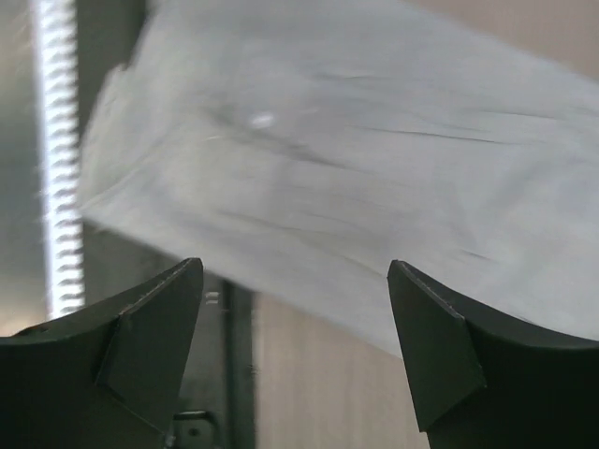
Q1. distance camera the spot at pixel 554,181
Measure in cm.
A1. 27.5

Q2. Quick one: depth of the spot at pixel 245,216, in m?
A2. 0.271

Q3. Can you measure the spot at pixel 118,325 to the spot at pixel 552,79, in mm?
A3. 309

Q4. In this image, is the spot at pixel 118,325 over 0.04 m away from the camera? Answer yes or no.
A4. Yes.

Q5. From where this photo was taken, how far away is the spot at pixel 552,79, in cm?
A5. 25.8

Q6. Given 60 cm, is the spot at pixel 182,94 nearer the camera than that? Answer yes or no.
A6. Yes.

